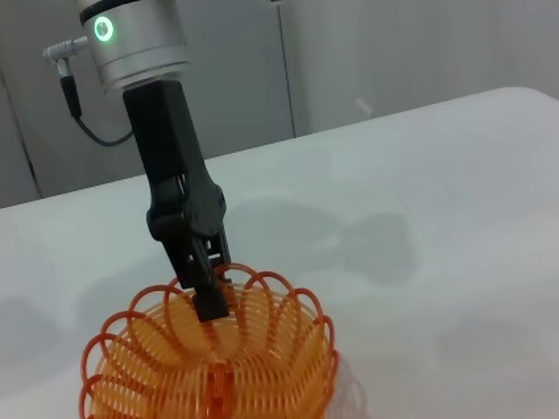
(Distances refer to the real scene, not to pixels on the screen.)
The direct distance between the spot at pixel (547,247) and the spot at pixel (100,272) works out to 344mm.
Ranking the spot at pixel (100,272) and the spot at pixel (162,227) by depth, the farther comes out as the spot at pixel (100,272).
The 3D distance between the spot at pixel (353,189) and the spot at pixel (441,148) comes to 113mm.
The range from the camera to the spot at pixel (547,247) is 607mm.
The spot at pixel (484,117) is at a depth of 835mm.
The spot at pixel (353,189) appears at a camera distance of 721mm.
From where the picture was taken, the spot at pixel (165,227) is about 431mm away.
